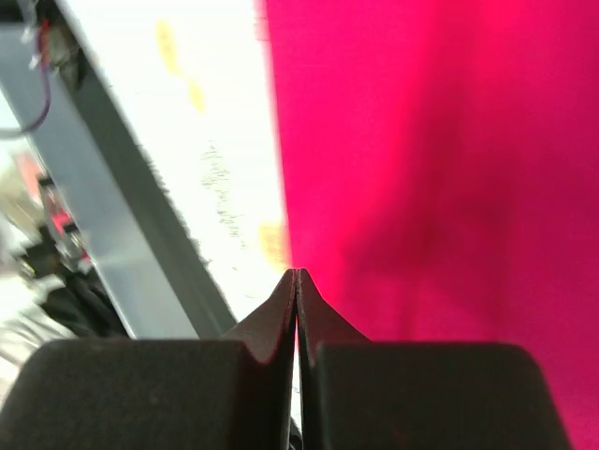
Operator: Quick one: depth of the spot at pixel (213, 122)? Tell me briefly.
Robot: The spot at pixel (213, 122) has a depth from the camera of 22cm.
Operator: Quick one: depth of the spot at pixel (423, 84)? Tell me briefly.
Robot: The spot at pixel (423, 84) has a depth from the camera of 12cm.
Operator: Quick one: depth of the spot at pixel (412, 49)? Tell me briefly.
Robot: The spot at pixel (412, 49) has a depth from the camera of 12cm.
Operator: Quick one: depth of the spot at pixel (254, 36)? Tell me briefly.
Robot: The spot at pixel (254, 36) has a depth from the camera of 17cm.
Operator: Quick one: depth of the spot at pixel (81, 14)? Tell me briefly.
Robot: The spot at pixel (81, 14) has a depth from the camera of 31cm.
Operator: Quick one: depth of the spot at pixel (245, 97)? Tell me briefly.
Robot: The spot at pixel (245, 97) has a depth from the camera of 19cm.
